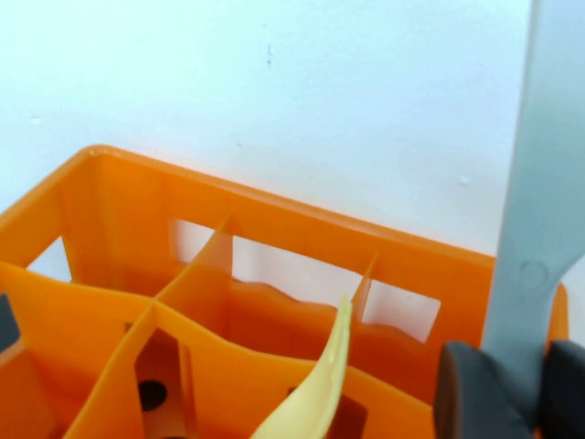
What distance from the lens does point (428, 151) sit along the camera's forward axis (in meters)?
0.20

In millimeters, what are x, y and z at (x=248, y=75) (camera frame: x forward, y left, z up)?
(212, 16, 59)

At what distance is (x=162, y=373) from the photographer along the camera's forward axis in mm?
284

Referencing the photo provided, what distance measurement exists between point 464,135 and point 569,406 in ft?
0.36

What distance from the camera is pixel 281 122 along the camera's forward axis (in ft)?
0.71

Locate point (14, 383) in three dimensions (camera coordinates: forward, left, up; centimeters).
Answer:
(22.8, 11.3, -6.2)

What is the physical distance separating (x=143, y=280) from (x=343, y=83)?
0.460ft

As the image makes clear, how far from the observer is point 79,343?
0.21 m

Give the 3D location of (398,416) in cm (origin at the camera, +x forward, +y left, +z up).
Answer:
(18.1, -3.5, -6.0)

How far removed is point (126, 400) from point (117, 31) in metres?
0.14

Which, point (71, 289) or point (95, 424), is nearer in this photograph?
point (95, 424)

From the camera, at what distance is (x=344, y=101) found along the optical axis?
20.4cm

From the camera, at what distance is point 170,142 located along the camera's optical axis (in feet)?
0.80

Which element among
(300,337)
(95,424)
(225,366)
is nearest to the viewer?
(95,424)

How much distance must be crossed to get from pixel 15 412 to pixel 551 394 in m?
0.21

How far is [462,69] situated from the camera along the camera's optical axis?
181 millimetres

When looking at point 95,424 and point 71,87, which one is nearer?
point 95,424

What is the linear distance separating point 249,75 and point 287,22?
1.01 inches

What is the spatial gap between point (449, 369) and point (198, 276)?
131 millimetres

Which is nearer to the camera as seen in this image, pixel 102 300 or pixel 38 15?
pixel 102 300

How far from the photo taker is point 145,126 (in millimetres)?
243

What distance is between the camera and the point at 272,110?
21.6 centimetres

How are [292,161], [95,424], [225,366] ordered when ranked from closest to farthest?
[95,424], [225,366], [292,161]
